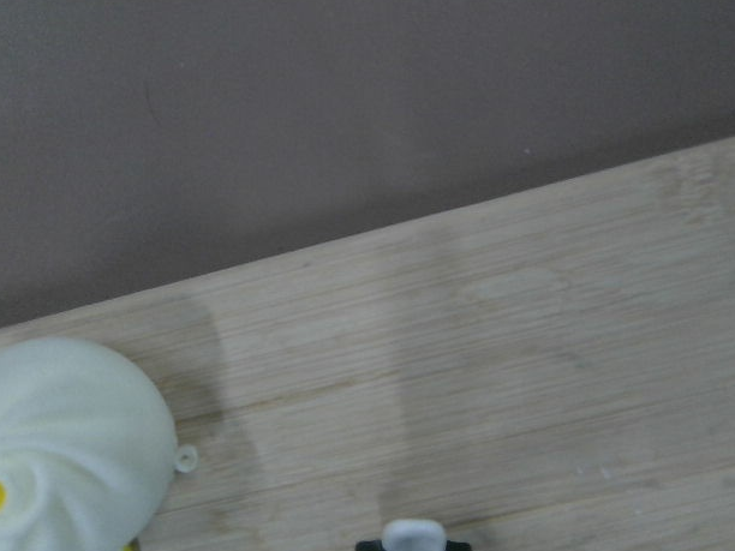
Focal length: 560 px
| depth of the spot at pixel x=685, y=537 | 15.7 centimetres. |
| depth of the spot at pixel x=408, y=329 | 15.5 centimetres. |
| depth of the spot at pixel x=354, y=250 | 15.4 centimetres. |
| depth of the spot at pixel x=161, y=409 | 14.8 centimetres. |
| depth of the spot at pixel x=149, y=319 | 15.9 centimetres. |
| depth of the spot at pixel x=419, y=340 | 15.5 centimetres. |
